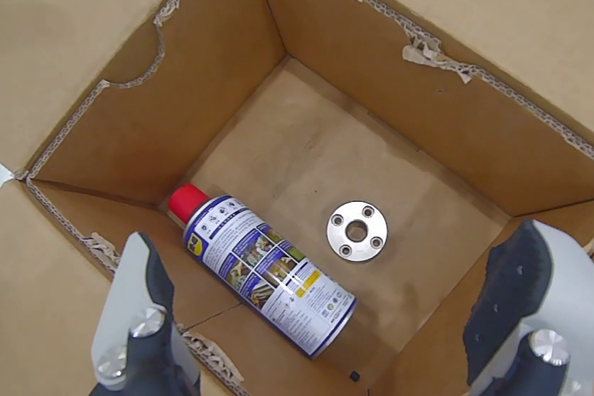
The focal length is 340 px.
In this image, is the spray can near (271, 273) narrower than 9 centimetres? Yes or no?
Yes

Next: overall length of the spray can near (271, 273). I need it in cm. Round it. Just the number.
19

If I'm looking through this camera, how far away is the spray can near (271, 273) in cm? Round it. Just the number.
28

